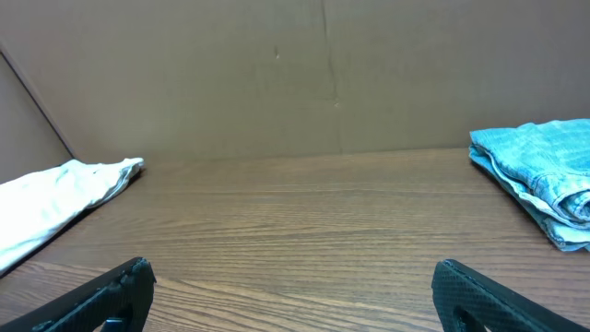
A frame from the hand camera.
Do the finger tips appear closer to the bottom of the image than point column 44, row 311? no
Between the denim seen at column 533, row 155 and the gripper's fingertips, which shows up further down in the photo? the gripper's fingertips
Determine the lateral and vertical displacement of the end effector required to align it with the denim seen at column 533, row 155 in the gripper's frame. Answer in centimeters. right 30.7 cm; down 7.6 cm
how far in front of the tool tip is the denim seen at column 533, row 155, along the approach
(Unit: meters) about 0.281 m
